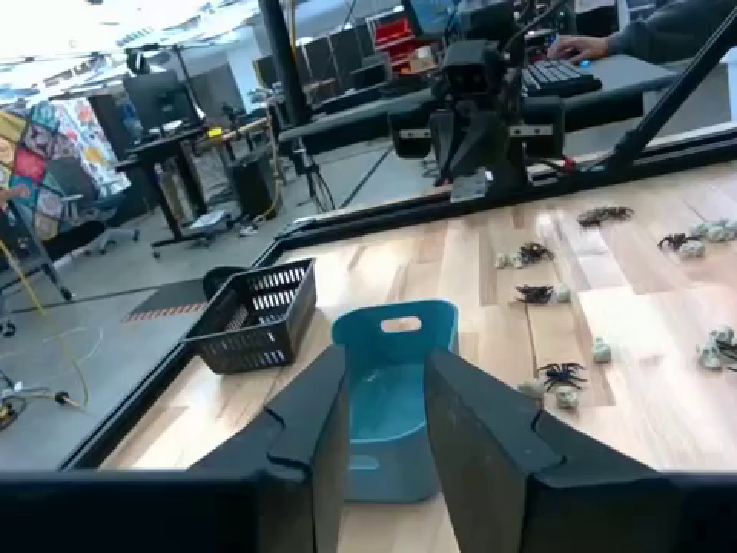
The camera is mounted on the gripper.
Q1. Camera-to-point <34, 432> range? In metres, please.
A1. 2.24 m.

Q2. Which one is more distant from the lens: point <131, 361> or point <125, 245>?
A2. Point <125, 245>.

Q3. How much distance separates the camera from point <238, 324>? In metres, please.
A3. 0.57 m.

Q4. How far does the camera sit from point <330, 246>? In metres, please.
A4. 0.77 m.

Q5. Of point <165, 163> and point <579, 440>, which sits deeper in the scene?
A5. Point <165, 163>.

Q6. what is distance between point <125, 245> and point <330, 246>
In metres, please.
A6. 5.24 m.

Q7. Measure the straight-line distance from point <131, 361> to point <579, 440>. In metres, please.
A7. 2.96 m.

